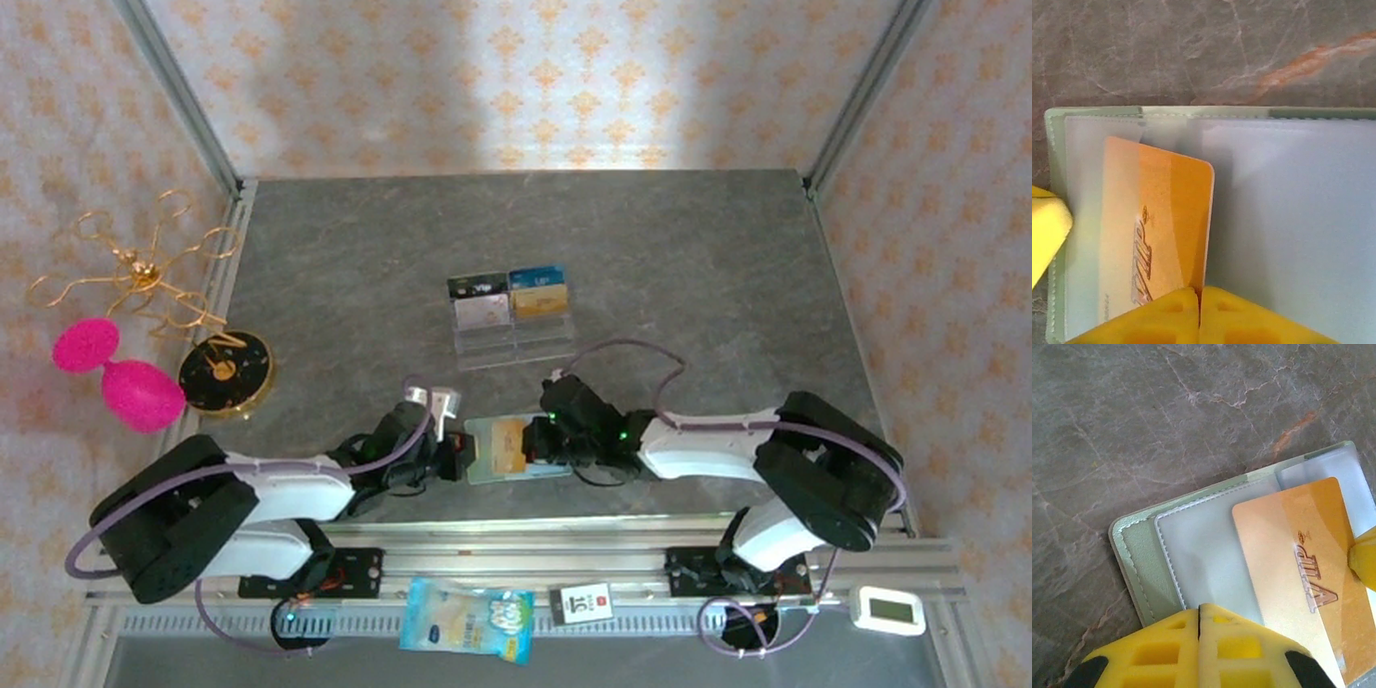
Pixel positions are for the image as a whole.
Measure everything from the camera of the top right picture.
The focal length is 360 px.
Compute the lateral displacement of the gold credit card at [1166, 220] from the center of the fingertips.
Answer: Roughly 1.1 centimeters to the left for the gold credit card at [1166, 220].
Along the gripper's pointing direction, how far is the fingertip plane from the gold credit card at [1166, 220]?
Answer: 2.0 centimeters from the fingertips.
